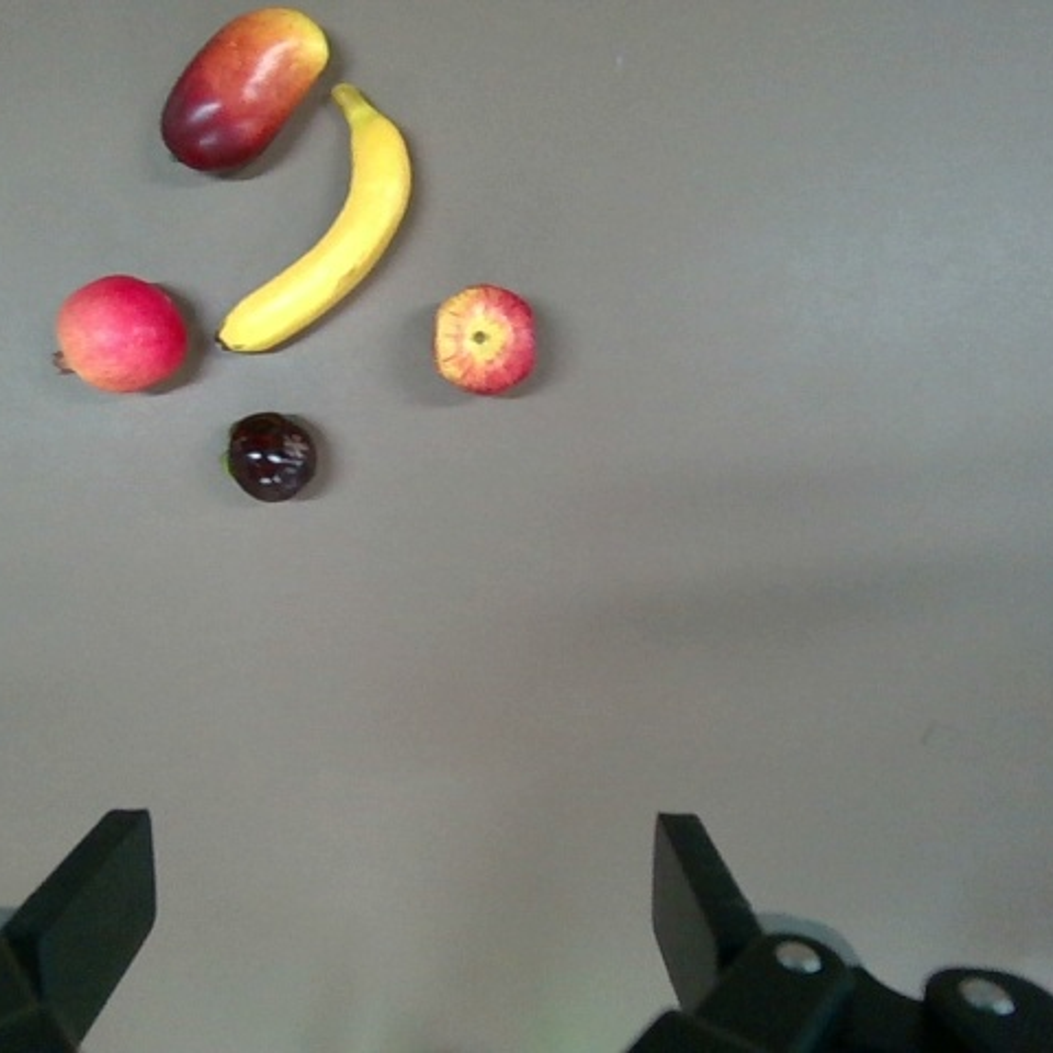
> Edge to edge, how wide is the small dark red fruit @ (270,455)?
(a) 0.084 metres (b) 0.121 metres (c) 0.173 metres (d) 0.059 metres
d
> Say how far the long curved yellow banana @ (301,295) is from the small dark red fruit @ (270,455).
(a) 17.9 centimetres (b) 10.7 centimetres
b
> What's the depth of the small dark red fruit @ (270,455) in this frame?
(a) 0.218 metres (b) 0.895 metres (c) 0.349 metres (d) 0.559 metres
d
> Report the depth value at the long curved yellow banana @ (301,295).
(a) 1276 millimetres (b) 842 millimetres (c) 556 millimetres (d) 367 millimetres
c
